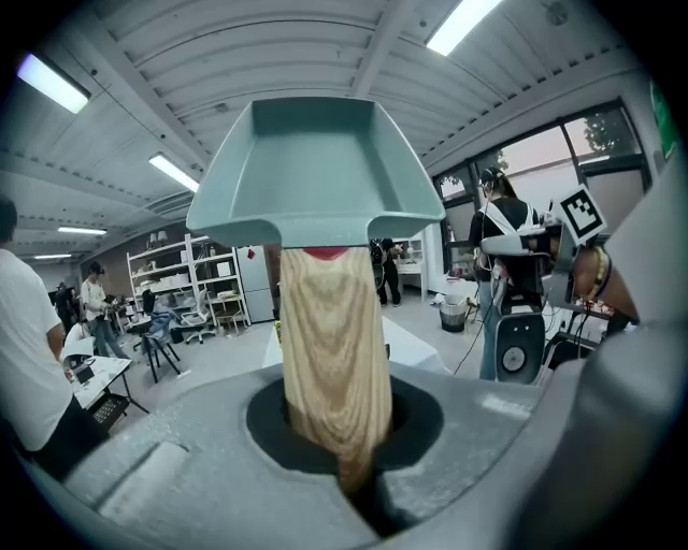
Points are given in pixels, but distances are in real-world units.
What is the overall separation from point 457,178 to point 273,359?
397.6 centimetres

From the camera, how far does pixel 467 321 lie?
6.633 ft

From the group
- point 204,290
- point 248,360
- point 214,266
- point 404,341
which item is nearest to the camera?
point 404,341

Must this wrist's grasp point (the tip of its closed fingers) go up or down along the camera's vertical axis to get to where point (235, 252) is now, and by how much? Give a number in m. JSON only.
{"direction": "up", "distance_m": 0.422}

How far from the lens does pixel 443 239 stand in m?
3.278

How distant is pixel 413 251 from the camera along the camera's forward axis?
133.02 inches

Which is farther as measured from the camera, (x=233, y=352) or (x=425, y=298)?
(x=425, y=298)

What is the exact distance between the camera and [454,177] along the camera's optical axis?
8.687ft

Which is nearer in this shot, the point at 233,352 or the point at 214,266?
the point at 233,352

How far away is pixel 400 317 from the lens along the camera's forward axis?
2655mm

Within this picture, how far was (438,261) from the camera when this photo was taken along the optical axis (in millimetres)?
3278

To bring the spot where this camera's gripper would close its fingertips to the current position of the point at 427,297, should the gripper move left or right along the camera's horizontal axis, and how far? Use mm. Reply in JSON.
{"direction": "right", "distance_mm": 1921}

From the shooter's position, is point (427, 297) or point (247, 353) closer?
point (247, 353)

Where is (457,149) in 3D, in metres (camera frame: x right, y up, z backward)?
(1.968, 2.074, -2.007)

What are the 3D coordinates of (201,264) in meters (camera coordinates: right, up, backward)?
(-3.195, 0.174, -3.077)

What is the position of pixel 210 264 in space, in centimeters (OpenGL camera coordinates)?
(-299.0, 17.3, -315.2)

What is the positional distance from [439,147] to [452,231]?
1.724 meters

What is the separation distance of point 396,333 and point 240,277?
119.74 inches

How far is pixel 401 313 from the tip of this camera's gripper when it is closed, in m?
2.979

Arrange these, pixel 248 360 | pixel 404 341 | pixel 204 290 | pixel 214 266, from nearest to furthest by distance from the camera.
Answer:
pixel 404 341, pixel 248 360, pixel 204 290, pixel 214 266

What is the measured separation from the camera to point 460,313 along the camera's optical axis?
1774mm

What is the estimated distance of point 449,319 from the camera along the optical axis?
1.839 metres

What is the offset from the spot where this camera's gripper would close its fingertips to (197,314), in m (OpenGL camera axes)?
(-2.562, -0.695, -2.193)

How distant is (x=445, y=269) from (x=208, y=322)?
5.253m

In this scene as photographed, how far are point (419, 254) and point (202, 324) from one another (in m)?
4.851

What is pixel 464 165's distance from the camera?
2335 mm

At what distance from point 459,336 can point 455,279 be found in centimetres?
151.5
